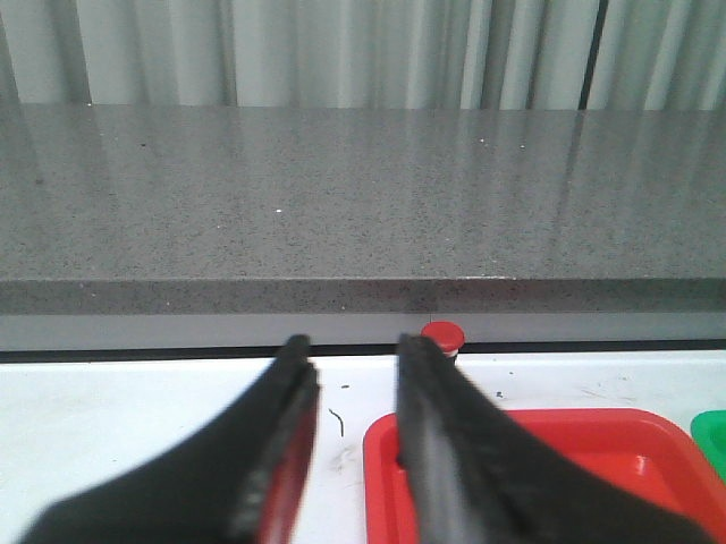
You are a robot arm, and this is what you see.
<question>Tell me the distance from the viewpoint to the spot at pixel [498, 353]. [centimeters]</question>
<answer>58.9</answer>
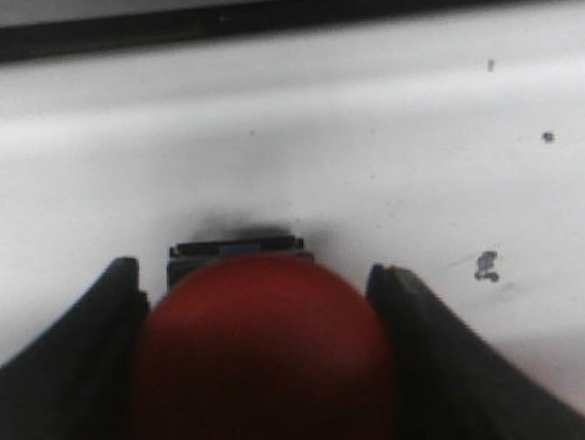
<question>Tell me the distance from the viewpoint to the spot at pixel [521, 324]. [centimeters]</question>
<answer>17.7</answer>
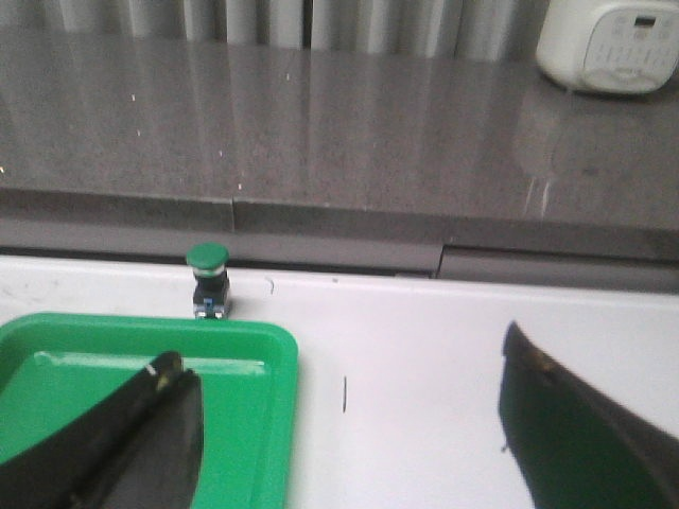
<question>Tell me the distance from the viewpoint to the spot at pixel [485, 417]. [centimeters]</question>
<answer>44.8</answer>
